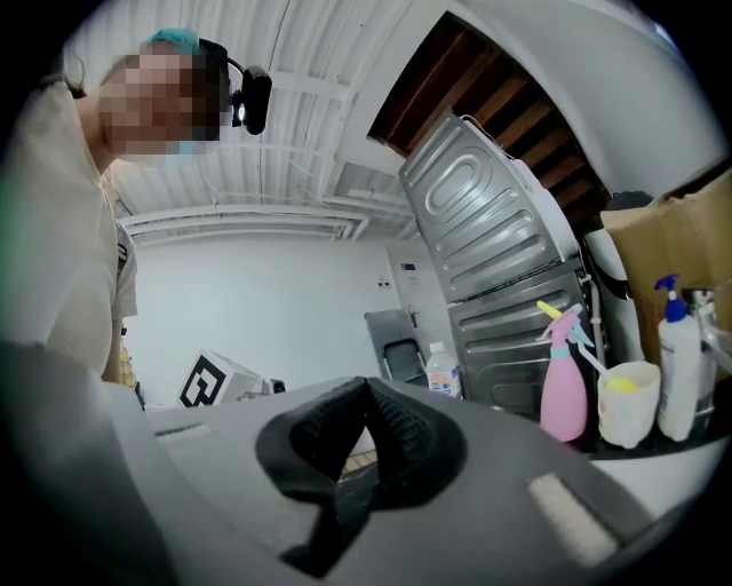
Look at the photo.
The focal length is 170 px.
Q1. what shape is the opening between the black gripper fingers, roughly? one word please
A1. diamond

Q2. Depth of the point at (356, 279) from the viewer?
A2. 2.30 meters.

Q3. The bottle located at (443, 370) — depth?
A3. 0.33 meters.

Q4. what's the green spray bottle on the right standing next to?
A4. the spray bottle is actually pink, and it's standing next to a whitish cup.

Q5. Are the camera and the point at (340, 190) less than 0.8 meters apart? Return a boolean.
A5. False

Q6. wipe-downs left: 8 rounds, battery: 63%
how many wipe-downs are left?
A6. 8 rounds left

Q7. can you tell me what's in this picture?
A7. it's a fisheye view from a gripper with black jaws in a white room, with a person wearing a head-mounted device on the left and bottles, a cup and metal panels on the right.

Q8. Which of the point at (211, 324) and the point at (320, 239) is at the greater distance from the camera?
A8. The point at (320, 239).

